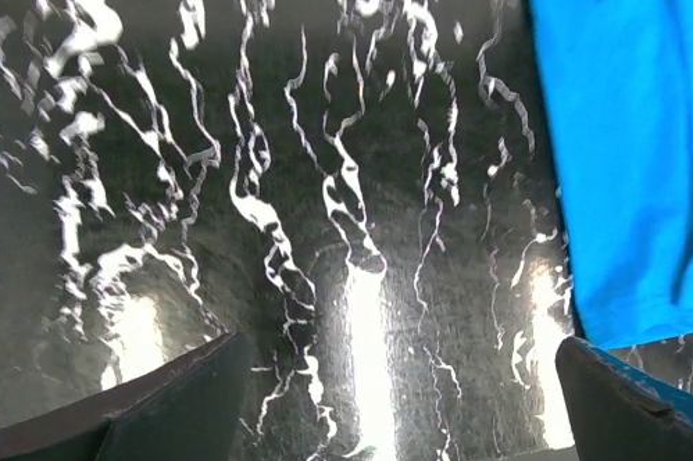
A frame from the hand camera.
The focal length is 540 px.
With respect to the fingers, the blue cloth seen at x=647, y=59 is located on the right.
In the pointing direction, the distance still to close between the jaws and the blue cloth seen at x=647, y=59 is 0.297 m.
